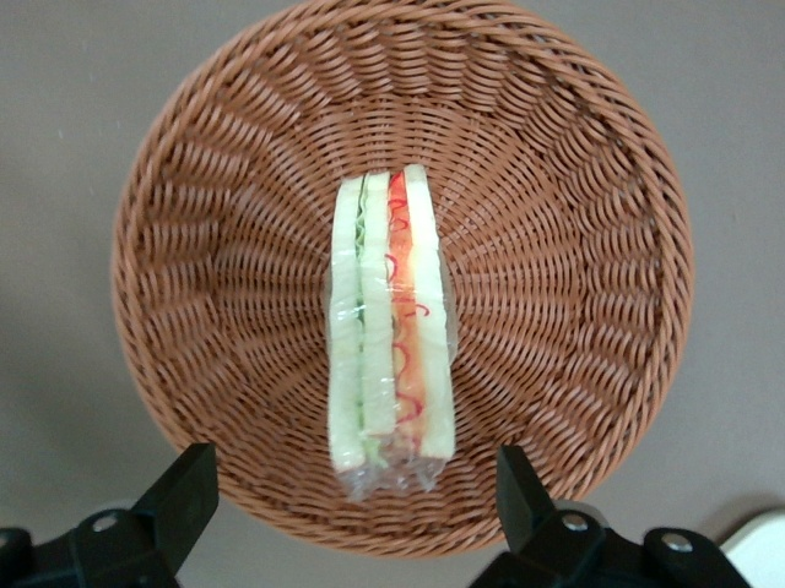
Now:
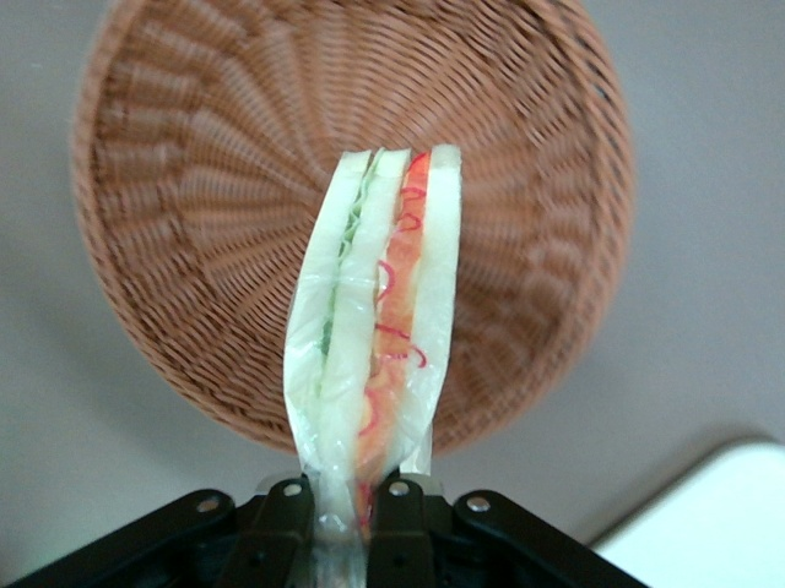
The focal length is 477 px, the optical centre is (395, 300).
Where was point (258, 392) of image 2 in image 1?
[296, 480]
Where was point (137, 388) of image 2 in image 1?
[144, 476]
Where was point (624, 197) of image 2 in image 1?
[686, 294]
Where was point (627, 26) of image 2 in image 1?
[664, 132]
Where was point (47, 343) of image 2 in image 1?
[37, 428]
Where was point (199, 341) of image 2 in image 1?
[233, 428]
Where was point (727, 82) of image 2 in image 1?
[750, 185]
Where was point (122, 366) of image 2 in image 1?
[127, 452]
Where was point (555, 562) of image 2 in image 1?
on the gripper
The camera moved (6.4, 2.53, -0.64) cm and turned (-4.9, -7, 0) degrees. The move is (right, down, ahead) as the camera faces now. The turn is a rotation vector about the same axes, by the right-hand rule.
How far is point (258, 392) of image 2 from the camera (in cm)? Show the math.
Same point in image 1: (296, 480)
Lens distortion: small
Without the rotation = (296, 480) rotated by (4.9, 7, 0) degrees = (357, 432)
Disparity in x = 357 - 258 = 99 px
Pixels from centre = 357 - 395 = -38 px
Depth = (focal length * move right - pixels from centre * move ahead) / disparity = (477 * 6.4 - (-38) * (-0.64)) / 99 = (3052.8 - 24.32) / 99 = 3028.48 / 99 = 30.6 cm
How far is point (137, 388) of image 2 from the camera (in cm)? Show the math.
Same point in image 1: (144, 476)
Lens distortion: small
Without the rotation = (144, 476) rotated by (4.9, 7, 0) degrees = (220, 423)
Disparity in x = 220 - 137 = 83 px
Pixels from centre = 220 - 395 = -175 px
Depth = (focal length * move right - pixels from centre * move ahead) / disparity = (477 * 6.4 - (-175) * (-0.64)) / 83 = (3052.8 - 112) / 83 = 2940.8 / 83 = 35.4 cm
